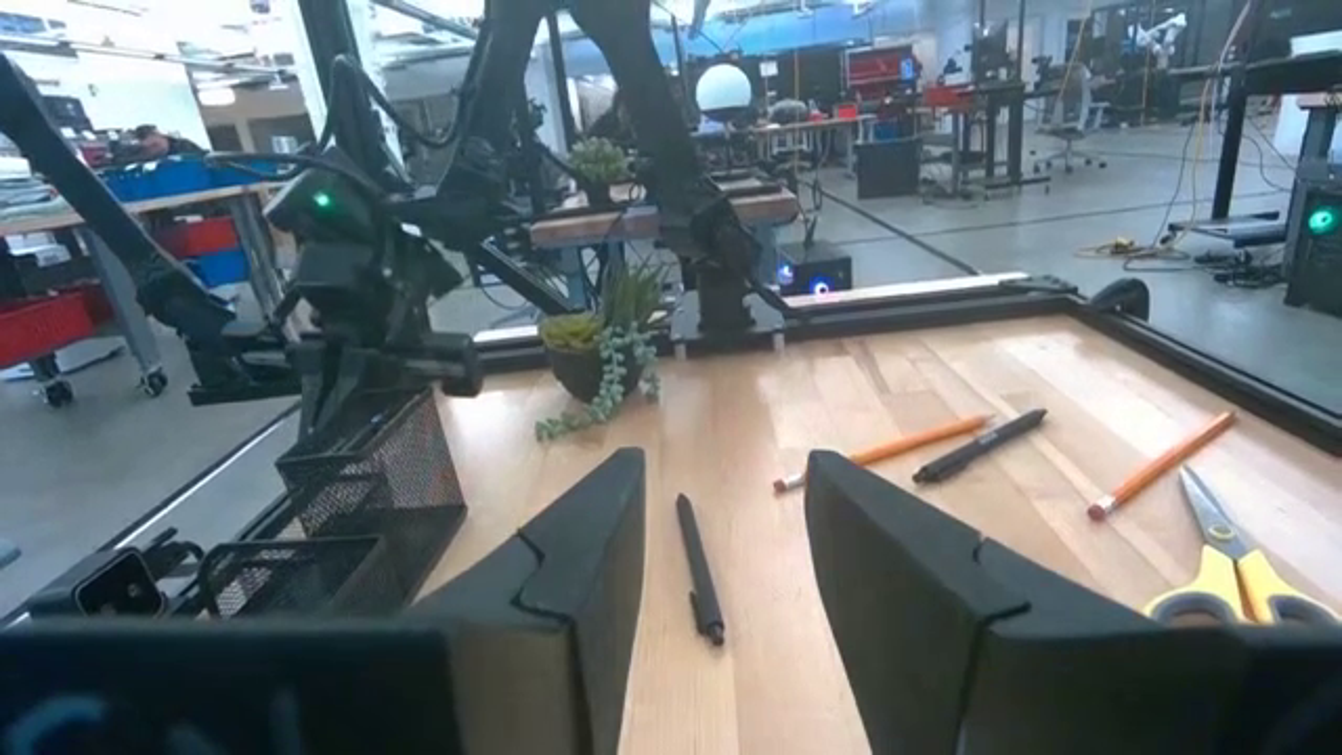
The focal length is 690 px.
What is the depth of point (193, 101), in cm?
415.7
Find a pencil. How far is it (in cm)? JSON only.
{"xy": [1204, 437], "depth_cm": 45.3}
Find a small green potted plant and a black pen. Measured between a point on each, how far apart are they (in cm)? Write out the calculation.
Small green potted plant: pixel (598, 342), depth ~ 62.5 cm
Black pen: pixel (938, 470), depth ~ 45.1 cm
Gap across the image ~ 26.0 cm
Depth gap = 62.5 - 45.1 = 17.4 cm
Total distance = sqrt(gap across the image**2 + depth gap**2) = sqrt(26.0**2 + 17.4**2) = 31.3 cm
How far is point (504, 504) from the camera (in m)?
0.50
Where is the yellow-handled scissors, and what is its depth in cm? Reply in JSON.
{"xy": [1238, 594], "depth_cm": 31.3}
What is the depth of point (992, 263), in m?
3.38
